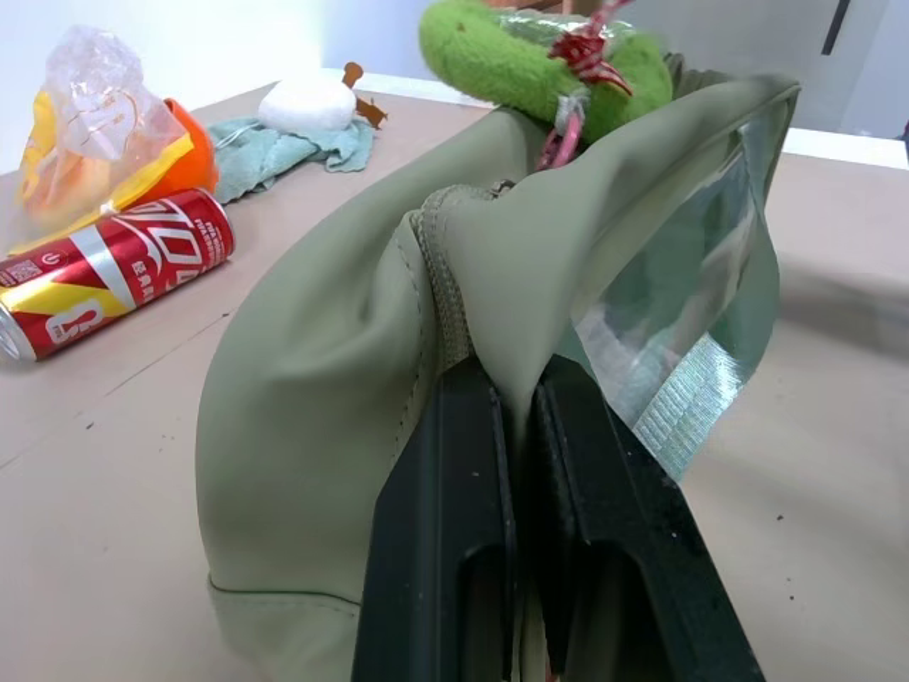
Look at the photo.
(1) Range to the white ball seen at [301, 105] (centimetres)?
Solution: Estimated at 53.1 centimetres.
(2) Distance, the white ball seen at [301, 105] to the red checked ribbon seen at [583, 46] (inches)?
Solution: That's roughly 17.5 inches.
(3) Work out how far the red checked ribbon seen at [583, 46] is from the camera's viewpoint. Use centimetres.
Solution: Somewhere near 15.2 centimetres.
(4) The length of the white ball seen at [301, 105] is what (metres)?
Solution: 0.094 metres or so.
